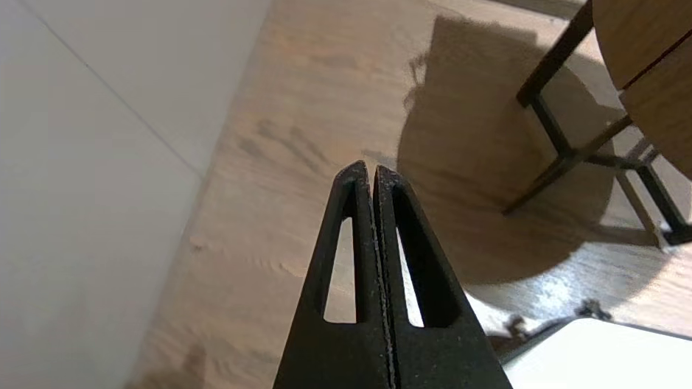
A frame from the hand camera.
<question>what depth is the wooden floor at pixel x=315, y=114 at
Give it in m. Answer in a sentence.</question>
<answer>From where the picture was taken, the wooden floor at pixel x=315, y=114 is about 0.948 metres away.</answer>
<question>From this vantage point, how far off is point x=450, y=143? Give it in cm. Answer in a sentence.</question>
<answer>From where the picture was taken, point x=450, y=143 is about 92.9 centimetres away.</answer>
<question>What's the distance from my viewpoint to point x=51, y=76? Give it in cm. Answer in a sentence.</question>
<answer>The camera is separated from point x=51, y=76 by 44.2 centimetres.</answer>
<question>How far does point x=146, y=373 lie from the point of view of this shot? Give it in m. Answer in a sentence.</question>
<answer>In camera coordinates, point x=146, y=373 has a depth of 0.817 metres.</answer>
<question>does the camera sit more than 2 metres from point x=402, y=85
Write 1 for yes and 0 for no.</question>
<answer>0</answer>
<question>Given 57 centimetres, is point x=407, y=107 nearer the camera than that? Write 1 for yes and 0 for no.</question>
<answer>0</answer>
